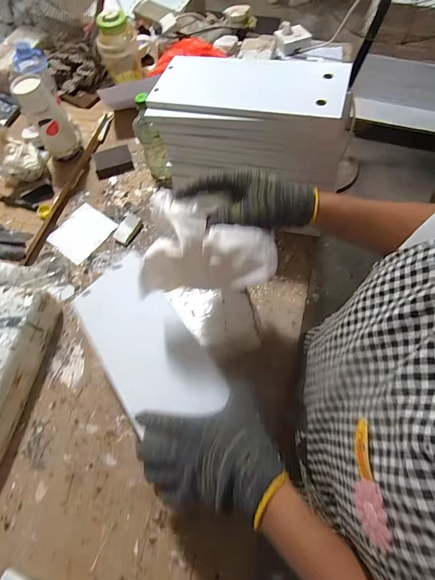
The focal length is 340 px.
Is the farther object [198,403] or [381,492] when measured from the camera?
[198,403]

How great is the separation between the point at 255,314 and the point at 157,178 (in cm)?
45.7

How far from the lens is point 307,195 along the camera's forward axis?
1.295 feet

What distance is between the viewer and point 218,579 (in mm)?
500

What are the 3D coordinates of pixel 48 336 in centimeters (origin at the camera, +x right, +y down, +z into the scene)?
(-32.4, 7.8, 64.4)

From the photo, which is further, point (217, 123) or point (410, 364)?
point (217, 123)

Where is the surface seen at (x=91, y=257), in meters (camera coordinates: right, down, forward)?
(-0.283, -0.083, 0.728)

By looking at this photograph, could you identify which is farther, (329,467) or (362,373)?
(329,467)

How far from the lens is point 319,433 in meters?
0.366

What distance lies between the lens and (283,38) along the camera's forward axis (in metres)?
0.943

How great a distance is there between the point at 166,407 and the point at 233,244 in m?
0.225

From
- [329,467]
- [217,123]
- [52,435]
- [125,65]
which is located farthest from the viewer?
[125,65]

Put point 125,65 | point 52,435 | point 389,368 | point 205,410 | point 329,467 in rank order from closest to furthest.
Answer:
point 389,368 → point 329,467 → point 205,410 → point 52,435 → point 125,65

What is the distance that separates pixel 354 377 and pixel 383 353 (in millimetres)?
40

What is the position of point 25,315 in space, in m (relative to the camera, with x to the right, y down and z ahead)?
(-0.332, 0.036, 0.575)

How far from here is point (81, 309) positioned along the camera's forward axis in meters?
0.521

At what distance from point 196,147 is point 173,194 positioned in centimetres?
21.1

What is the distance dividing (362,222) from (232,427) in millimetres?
288

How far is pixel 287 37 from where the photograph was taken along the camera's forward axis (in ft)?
3.099

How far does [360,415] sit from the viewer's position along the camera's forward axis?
29.6cm

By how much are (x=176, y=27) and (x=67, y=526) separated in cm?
125.1

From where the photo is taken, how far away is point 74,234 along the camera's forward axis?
75.4cm

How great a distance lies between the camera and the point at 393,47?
4.712 feet
